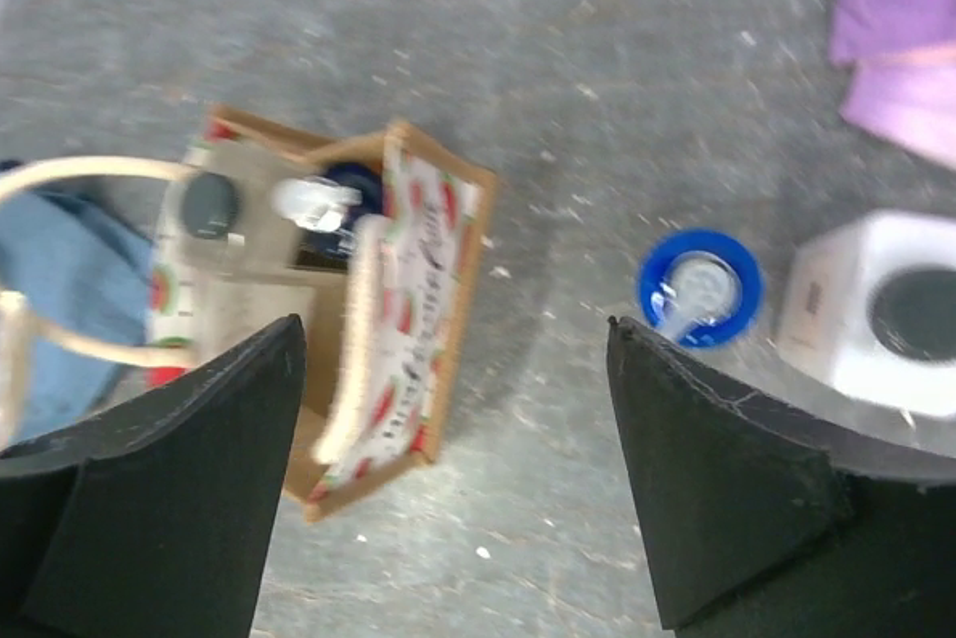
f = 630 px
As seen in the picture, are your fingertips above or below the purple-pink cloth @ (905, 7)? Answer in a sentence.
The fingertips appear below the purple-pink cloth @ (905, 7) in the picture.

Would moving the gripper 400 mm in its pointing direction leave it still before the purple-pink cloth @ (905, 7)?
No.

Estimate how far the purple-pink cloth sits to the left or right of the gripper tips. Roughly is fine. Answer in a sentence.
The lateral shift required before the jaws line up with the purple-pink cloth is 260 mm to the right.

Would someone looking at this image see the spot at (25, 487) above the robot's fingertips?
No.

